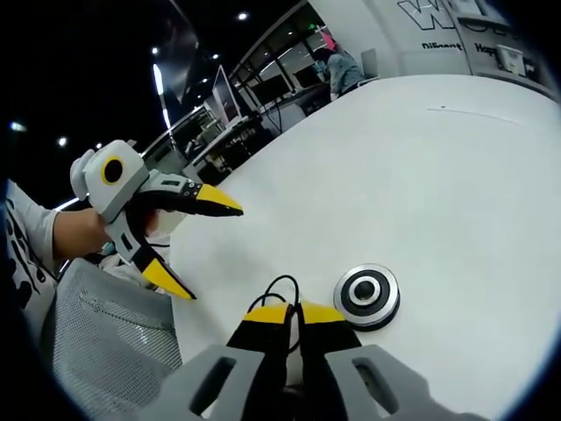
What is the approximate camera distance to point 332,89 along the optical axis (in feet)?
5.02

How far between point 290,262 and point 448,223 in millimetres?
149

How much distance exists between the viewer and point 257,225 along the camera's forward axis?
252 mm

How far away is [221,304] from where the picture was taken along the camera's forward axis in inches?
6.92

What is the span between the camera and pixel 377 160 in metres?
0.22

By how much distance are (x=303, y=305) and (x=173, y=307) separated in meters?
0.23

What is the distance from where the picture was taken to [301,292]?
0.14 meters

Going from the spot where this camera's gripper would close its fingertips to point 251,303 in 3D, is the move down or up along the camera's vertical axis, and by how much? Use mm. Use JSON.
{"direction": "down", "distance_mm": 22}

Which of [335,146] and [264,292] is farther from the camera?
[335,146]

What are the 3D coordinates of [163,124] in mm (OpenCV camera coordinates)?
(-3050, -2192, 3332)

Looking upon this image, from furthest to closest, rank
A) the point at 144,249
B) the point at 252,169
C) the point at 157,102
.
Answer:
1. the point at 157,102
2. the point at 252,169
3. the point at 144,249

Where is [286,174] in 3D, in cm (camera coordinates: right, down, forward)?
(-0.6, -7.3, 32.7)

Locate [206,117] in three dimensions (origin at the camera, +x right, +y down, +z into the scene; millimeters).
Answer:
(-1988, -2357, 3676)

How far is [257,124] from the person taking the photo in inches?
28.04

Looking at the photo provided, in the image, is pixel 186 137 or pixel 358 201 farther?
pixel 186 137

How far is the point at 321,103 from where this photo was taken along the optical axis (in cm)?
178.9

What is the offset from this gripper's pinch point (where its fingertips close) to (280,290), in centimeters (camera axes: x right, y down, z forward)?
(-1.2, 0.5, 3.0)

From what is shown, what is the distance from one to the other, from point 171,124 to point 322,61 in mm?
3672

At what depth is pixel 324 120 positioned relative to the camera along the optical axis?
19.13 inches

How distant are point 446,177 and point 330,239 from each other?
0.14 m

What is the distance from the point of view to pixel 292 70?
9.611 feet

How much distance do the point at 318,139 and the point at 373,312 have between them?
373mm

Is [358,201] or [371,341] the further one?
[358,201]

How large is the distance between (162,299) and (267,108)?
2.48 meters

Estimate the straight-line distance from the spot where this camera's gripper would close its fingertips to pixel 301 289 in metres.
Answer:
0.02

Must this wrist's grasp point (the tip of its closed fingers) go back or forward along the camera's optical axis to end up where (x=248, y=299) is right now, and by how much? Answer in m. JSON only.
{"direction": "forward", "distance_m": 0.039}

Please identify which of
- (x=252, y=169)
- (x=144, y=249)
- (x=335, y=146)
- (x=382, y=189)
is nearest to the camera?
(x=144, y=249)
